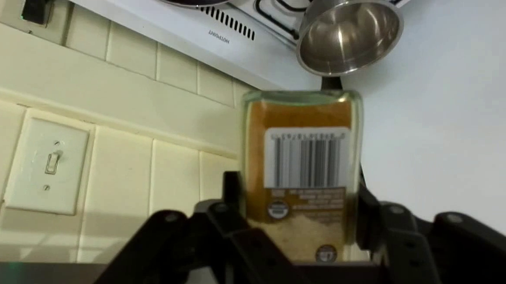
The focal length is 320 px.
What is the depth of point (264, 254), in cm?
9.1
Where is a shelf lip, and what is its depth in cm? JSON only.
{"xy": [60, 280], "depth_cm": 27.9}
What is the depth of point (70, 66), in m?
0.435
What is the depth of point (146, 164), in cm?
46.7
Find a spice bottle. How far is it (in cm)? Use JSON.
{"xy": [303, 130], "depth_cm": 13.5}
